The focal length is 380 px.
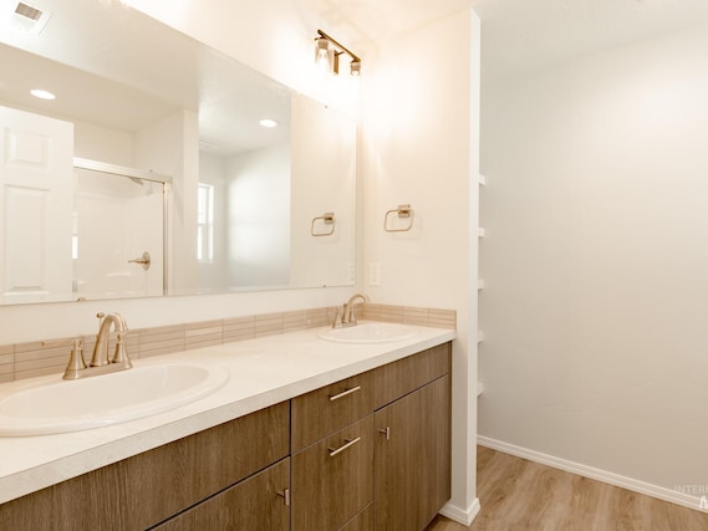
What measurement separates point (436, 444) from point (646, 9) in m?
2.29

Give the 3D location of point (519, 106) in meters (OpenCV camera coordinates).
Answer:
(1.08, -1.04, 2.43)

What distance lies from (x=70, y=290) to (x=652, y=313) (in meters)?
2.59

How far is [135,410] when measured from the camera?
31.5 inches

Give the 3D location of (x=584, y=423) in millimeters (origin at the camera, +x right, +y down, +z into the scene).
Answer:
(1352, 926, 2175)

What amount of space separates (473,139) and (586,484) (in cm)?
198

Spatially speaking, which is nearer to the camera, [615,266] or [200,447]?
[200,447]

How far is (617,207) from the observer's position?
2.08 meters

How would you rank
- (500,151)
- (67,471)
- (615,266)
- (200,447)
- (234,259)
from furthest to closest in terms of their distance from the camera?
1. (500,151)
2. (615,266)
3. (234,259)
4. (200,447)
5. (67,471)

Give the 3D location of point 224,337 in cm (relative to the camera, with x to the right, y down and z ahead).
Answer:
(-51, 29, 154)

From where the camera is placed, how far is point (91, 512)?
2.28ft

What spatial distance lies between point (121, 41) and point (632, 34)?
2.40 m

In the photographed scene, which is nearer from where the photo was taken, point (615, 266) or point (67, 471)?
point (67, 471)

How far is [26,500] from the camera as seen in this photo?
629 mm

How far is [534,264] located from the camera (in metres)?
2.36

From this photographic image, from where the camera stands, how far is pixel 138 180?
4.29ft

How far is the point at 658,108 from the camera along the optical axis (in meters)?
1.96

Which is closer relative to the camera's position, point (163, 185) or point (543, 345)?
point (163, 185)

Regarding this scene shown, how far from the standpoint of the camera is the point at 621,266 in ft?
6.78

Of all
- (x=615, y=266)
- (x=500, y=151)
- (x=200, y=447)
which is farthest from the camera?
(x=500, y=151)

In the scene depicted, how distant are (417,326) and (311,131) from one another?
3.77 feet

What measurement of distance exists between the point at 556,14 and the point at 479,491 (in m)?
2.49

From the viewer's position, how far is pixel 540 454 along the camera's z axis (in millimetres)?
2313
